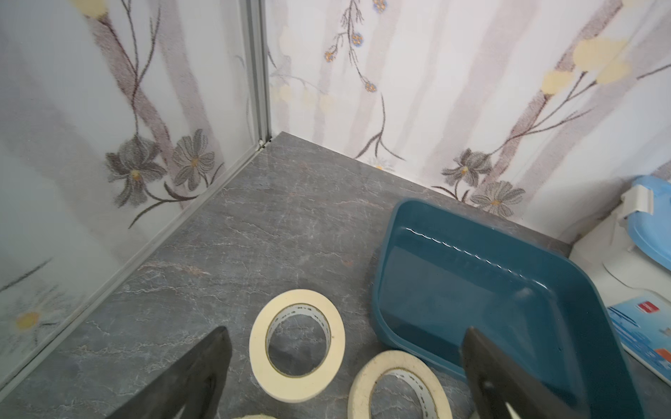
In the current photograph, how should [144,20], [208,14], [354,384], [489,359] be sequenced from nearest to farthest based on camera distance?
[489,359]
[354,384]
[144,20]
[208,14]

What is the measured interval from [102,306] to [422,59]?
61.6 centimetres

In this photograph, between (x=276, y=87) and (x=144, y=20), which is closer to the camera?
(x=144, y=20)

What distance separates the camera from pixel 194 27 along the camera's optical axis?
0.373 metres

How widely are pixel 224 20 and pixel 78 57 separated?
0.236 meters

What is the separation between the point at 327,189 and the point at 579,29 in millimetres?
480

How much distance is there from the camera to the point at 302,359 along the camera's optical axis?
314 millimetres

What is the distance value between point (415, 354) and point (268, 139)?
0.562m

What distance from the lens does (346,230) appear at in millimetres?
456

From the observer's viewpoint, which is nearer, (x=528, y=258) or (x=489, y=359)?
(x=489, y=359)

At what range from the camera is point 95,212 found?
1.076 feet

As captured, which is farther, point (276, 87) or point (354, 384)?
point (276, 87)

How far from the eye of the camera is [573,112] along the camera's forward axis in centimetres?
41.1

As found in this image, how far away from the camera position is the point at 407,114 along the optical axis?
50.8 cm

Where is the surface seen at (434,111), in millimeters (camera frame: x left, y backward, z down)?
(-208, -488, -192)

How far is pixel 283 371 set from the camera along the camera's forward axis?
0.995 ft

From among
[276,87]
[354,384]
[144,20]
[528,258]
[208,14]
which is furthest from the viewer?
[276,87]

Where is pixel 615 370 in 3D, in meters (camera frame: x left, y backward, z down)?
(-0.381, -0.310, 0.205)

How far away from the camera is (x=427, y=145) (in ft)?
1.752

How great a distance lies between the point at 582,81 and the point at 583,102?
1.44 inches

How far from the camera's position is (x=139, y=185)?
0.376 metres

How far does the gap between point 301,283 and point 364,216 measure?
7.29 inches

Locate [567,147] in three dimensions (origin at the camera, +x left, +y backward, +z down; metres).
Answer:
(-0.454, -0.445, -0.114)
